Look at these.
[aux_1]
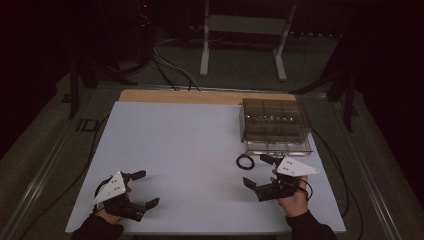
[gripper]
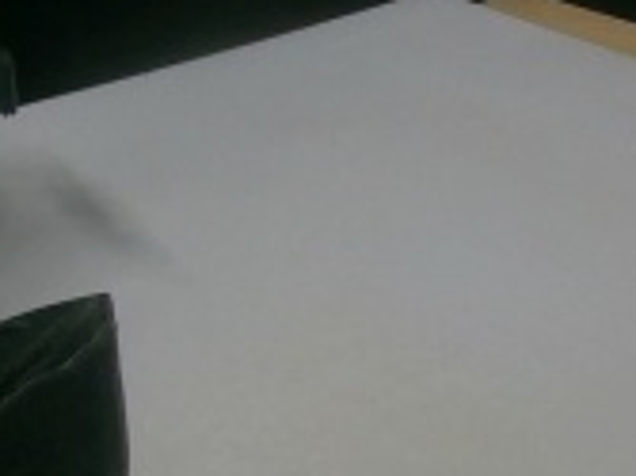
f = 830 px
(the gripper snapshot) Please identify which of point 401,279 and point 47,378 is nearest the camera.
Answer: Should be point 47,378.
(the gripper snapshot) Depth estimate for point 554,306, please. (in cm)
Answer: Looks like 31.5 cm.
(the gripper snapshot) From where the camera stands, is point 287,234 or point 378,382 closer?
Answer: point 378,382
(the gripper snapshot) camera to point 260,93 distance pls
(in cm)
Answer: About 54.0 cm.
